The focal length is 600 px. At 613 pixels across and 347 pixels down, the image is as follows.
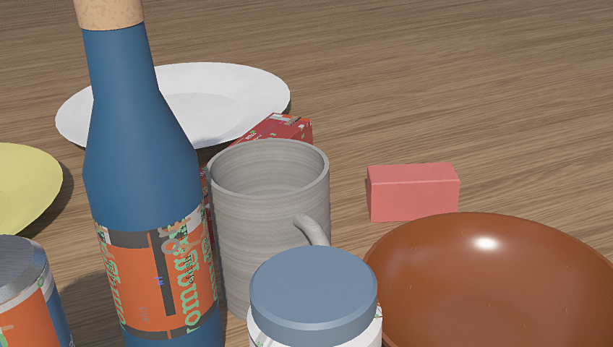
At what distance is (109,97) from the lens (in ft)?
0.937

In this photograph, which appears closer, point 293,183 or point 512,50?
point 293,183

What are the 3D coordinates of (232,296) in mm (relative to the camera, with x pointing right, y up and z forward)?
(-50, -82, 406)

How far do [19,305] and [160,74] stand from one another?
57.7cm

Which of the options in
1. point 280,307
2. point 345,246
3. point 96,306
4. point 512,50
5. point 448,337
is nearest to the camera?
point 280,307

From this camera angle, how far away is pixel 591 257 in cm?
39.5

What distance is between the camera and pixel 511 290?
41.9 centimetres

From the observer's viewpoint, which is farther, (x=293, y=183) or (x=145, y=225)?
(x=293, y=183)

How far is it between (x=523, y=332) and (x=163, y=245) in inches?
9.18

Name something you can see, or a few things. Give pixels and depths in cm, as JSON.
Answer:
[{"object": "mug", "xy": [264, 217], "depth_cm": 36.1}, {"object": "block", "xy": [411, 191], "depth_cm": 49.1}]

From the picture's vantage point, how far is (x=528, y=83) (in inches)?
29.97

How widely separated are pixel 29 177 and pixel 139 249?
0.317 metres

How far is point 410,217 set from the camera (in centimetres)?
50.4

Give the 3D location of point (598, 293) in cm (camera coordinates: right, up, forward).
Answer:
(18.5, -7.6, 38.4)

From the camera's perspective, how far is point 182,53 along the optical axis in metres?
0.922

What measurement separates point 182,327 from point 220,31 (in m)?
0.751

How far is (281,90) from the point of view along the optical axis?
0.714 meters

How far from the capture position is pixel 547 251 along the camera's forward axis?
41.9 cm
